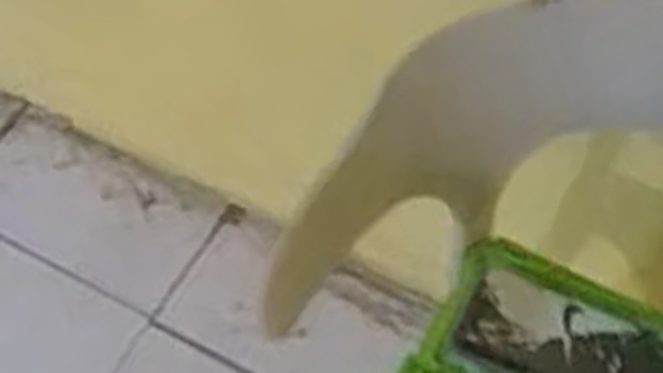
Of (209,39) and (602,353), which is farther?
(209,39)

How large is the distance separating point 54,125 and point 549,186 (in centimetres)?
68.8

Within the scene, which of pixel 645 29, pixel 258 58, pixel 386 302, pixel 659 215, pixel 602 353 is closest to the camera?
pixel 645 29

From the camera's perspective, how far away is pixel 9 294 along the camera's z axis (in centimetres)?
153.2

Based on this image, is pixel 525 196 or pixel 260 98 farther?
pixel 260 98

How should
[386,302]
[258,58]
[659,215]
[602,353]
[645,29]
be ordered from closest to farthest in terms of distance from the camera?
[645,29]
[602,353]
[659,215]
[258,58]
[386,302]

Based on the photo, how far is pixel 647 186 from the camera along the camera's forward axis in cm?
110.5

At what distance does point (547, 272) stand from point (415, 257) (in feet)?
1.557

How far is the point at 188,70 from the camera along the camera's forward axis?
1434 mm

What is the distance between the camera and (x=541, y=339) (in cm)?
95.7

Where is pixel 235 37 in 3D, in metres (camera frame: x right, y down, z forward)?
(-0.094, -0.147, 1.352)

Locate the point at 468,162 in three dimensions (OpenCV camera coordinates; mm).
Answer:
(89, -16, 887)

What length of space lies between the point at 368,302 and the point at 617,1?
2.375ft

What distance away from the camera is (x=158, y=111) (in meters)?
1.507

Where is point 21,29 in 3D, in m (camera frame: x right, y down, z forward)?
(-0.340, -0.173, 1.525)

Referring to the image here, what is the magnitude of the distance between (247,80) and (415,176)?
20.76 inches

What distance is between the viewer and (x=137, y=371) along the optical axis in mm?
1496

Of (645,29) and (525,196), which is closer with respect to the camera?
(645,29)

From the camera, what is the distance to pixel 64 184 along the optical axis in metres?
1.580

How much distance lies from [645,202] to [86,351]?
2.211 feet

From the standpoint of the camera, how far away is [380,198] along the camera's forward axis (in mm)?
900

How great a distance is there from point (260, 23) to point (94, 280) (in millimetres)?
393

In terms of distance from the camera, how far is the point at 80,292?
1.530 metres
